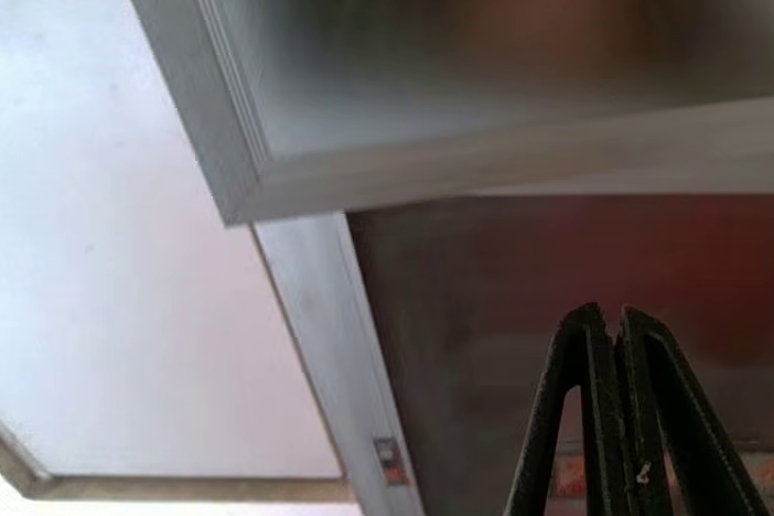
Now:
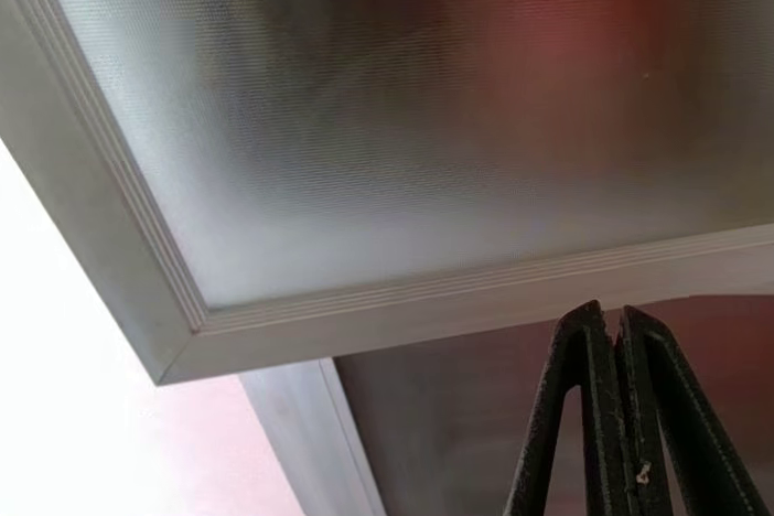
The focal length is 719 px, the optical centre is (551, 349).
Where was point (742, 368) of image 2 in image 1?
[713, 266]
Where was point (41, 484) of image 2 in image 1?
[71, 419]
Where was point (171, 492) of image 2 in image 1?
[192, 427]
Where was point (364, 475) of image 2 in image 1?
[380, 373]
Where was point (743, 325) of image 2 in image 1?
[713, 223]
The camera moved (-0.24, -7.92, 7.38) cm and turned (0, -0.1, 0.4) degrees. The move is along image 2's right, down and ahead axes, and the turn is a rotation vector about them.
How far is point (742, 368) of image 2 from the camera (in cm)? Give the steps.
In image 1: (713, 266)
Lens distortion: small
Without the rotation = (713, 266) rotated by (0, 0.1, -0.4) degrees = (714, 265)
Disparity in y = 265 - 368 = -103 px
Pixels from centre = 265 - 349 = -84 px
Depth = (focal length * move down - pixels from centre * move ahead) / disparity = (719 * (-7.92) - (-84) * 7.38) / (-103) = (-5694.48 - (-619.92)) / (-103) = -5074.56 / (-103) = 49.3 cm
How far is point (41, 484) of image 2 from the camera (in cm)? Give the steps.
In image 1: (71, 419)
Lens distortion: small
Without the rotation = (71, 419) rotated by (0, 0.1, -0.4) degrees = (73, 422)
Disparity in y = 422 - 484 = -62 px
Pixels from centre = 422 - 349 = 73 px
Depth = (focal length * move down - pixels from centre * move ahead) / disparity = (719 * (-7.92) - 73 * 7.38) / (-62) = (-5694.48 - 538.74) / (-62) = -6233.22 / (-62) = 100.5 cm
